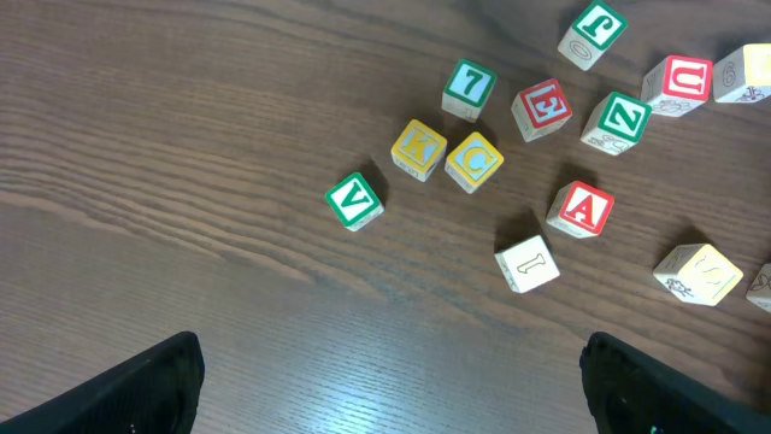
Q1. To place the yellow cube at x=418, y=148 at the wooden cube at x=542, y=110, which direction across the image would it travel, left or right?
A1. right

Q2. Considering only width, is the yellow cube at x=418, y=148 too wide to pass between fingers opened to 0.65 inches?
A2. yes

